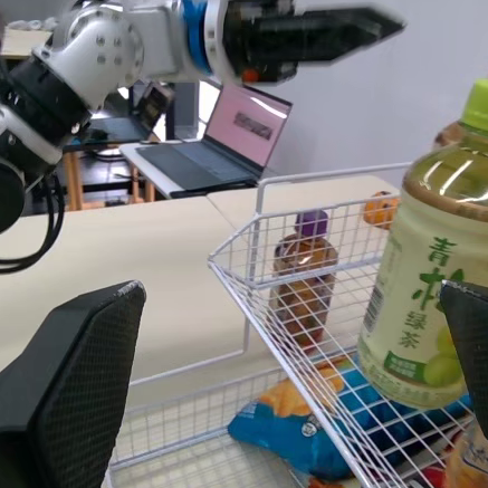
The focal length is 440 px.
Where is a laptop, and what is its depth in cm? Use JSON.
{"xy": [232, 152], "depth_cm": 124.4}
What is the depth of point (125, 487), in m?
0.326
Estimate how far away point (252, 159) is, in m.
1.194
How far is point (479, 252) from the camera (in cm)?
17.6
